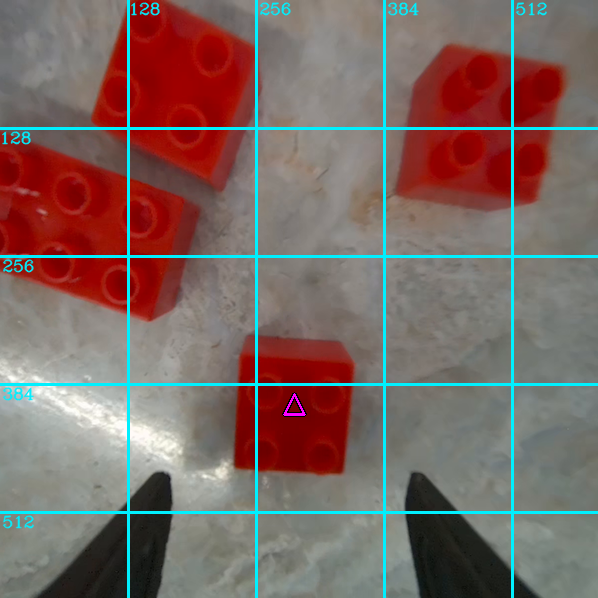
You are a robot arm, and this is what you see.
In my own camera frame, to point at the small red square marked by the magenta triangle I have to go up.
